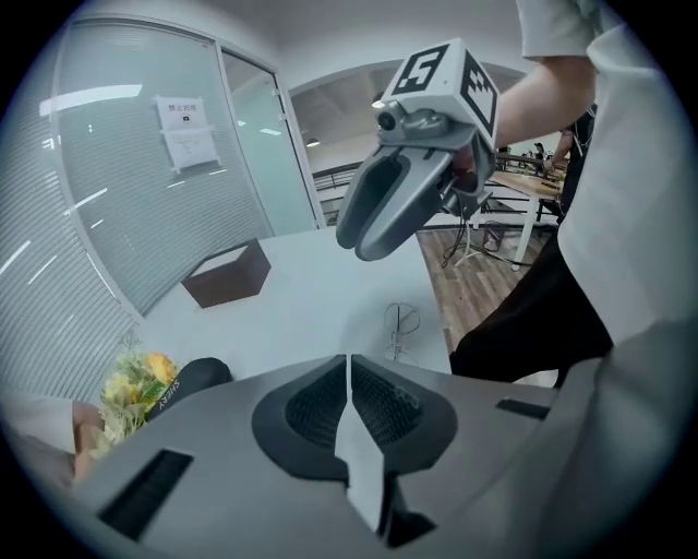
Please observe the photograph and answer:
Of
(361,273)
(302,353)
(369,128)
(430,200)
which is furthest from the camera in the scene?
(369,128)

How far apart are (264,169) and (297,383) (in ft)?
6.781

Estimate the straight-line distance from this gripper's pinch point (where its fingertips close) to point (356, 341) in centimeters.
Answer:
11.6

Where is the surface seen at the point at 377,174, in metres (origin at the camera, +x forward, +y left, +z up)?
(0.144, -0.030, 0.099)

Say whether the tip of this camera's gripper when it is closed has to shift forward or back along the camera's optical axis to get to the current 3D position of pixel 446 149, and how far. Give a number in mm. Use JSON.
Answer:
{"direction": "back", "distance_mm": 25}

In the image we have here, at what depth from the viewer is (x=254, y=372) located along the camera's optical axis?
202 mm

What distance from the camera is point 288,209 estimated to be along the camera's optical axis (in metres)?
1.939

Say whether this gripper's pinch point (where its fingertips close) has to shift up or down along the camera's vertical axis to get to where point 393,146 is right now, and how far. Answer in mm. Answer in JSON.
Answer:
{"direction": "up", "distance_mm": 175}

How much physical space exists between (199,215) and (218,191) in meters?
0.217

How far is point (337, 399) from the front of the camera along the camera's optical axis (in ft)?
0.294

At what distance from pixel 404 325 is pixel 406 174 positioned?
190 millimetres

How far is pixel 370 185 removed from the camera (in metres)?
0.148

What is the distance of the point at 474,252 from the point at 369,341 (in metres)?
1.801

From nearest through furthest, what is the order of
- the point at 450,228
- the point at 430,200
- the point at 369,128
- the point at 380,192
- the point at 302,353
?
the point at 430,200 < the point at 380,192 < the point at 302,353 < the point at 450,228 < the point at 369,128

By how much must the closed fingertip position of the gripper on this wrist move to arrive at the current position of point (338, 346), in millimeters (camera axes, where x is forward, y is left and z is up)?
(108, 20, -45)

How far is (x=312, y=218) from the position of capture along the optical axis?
87.55 inches

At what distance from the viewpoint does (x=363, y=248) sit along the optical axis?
11.9 cm

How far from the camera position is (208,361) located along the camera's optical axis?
0.167m

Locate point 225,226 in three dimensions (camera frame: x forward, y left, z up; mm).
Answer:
(861, 757, 308)

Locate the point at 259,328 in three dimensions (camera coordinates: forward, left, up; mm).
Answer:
(274, 162, -96)

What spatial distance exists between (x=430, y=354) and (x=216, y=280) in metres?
0.444

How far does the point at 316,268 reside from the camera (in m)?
0.398

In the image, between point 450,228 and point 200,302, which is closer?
point 200,302

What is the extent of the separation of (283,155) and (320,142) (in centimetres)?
168.2

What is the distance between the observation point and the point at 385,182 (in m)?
0.150

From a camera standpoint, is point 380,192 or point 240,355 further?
point 240,355

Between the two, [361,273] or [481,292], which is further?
[481,292]
